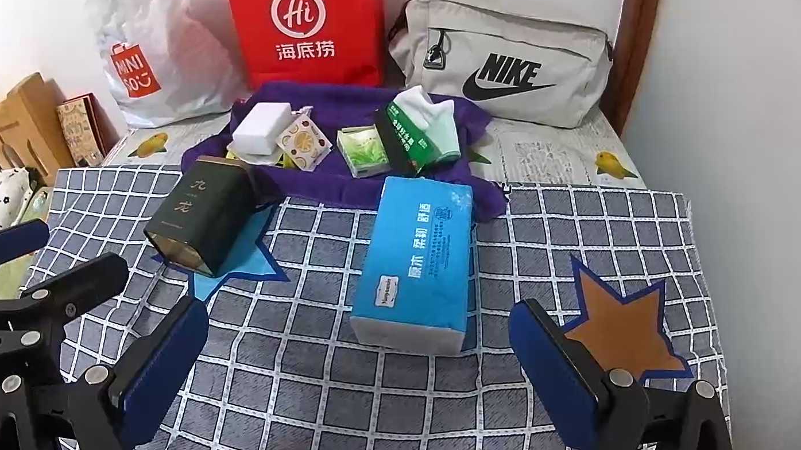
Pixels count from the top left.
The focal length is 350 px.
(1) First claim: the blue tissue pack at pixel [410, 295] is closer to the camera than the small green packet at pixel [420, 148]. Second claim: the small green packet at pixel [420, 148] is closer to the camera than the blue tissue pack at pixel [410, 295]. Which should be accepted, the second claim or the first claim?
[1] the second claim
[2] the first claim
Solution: [2]
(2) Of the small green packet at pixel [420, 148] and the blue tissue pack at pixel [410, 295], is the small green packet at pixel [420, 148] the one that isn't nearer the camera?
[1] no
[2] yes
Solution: [2]
